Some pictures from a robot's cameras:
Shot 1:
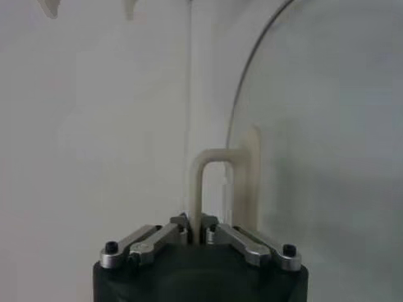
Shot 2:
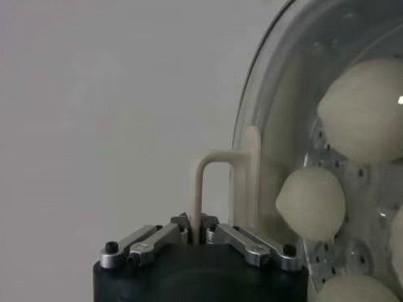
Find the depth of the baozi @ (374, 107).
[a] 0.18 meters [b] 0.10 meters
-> a
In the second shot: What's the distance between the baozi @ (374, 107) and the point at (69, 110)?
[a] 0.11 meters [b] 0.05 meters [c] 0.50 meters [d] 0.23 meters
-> c
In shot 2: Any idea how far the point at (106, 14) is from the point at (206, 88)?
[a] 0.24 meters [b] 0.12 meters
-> a
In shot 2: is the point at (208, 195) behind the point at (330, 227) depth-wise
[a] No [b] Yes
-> b
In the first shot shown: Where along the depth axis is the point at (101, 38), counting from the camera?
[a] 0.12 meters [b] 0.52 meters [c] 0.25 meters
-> b
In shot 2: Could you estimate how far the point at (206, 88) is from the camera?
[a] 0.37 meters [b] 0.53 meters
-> b
